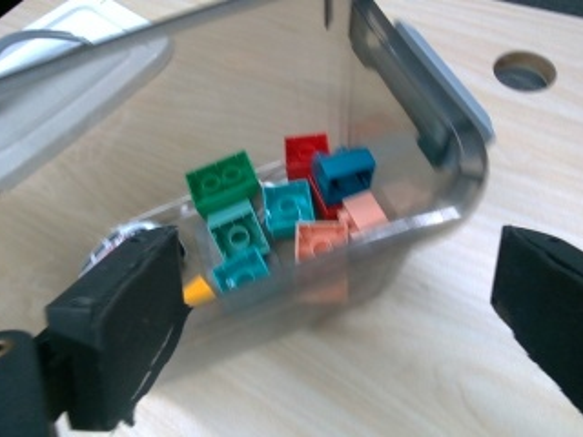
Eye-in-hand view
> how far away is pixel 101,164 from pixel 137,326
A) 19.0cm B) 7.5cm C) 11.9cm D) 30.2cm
D
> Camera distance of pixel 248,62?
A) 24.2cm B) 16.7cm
A
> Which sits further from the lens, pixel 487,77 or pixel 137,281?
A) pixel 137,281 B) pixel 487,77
B
